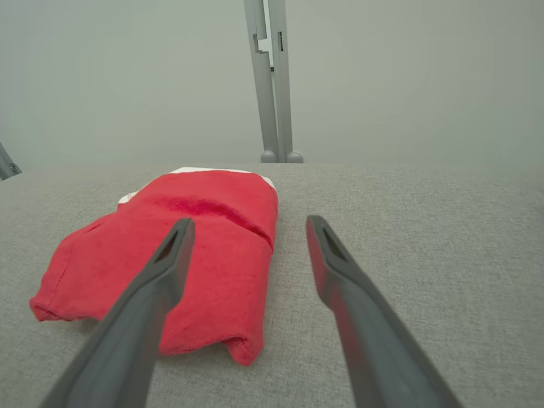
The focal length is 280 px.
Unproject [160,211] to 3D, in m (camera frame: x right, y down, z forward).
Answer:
(-0.091, 0.006, 0.221)

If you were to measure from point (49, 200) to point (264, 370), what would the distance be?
390 millimetres

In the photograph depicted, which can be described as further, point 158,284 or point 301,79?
point 301,79

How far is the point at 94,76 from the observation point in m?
0.692

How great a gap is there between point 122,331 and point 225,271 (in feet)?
0.403

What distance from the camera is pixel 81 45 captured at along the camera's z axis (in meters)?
0.649

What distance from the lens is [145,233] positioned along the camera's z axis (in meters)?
0.204

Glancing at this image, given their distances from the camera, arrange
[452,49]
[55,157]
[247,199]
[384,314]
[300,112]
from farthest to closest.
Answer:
[55,157] → [300,112] → [452,49] → [247,199] → [384,314]

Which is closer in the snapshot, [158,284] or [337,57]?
[158,284]

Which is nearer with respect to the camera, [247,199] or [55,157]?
[247,199]

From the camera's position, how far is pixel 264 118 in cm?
67.9

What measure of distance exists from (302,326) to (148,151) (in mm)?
765

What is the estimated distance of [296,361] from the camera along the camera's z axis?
172 millimetres

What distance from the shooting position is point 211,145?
752mm

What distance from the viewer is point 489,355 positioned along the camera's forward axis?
0.170 metres

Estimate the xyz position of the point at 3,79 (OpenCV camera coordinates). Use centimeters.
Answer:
(-82.4, -38.6, 74.9)

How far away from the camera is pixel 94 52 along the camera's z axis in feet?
2.143

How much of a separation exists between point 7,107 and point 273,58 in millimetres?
905

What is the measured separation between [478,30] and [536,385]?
564 millimetres

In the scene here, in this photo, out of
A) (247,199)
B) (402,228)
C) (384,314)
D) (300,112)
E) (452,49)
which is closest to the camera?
(384,314)

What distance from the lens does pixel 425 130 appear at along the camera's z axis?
617mm

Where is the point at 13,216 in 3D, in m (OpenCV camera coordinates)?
(-0.362, 0.017, 0.348)

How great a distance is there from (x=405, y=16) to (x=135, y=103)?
63.8cm
